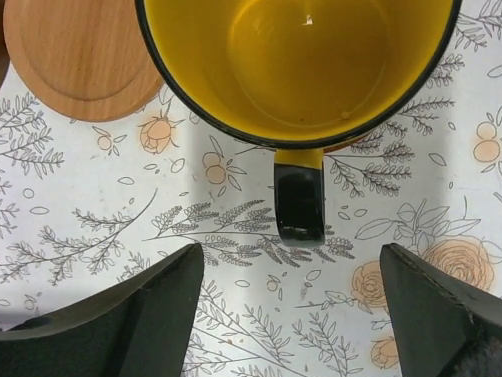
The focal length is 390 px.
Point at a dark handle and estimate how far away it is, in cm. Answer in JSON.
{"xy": [300, 199], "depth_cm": 12.0}
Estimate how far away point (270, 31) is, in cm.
18.6
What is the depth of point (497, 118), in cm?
19.2
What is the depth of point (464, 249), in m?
0.203
